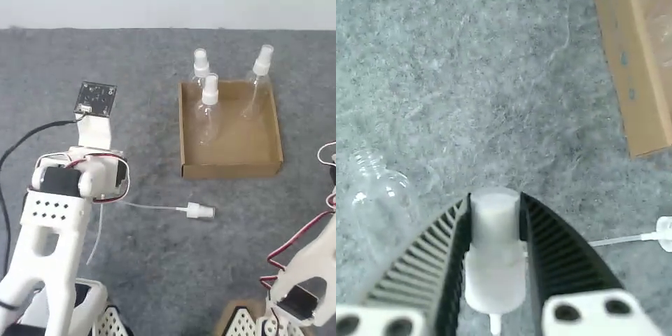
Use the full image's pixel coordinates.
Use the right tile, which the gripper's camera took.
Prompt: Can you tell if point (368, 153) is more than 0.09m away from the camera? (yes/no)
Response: yes

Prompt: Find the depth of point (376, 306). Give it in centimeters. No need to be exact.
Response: 8cm

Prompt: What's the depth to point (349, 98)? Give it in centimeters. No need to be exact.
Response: 23cm

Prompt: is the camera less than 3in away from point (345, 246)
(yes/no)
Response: no

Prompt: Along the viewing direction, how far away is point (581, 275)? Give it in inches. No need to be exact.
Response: 3in

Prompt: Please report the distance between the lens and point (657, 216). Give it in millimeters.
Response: 214mm

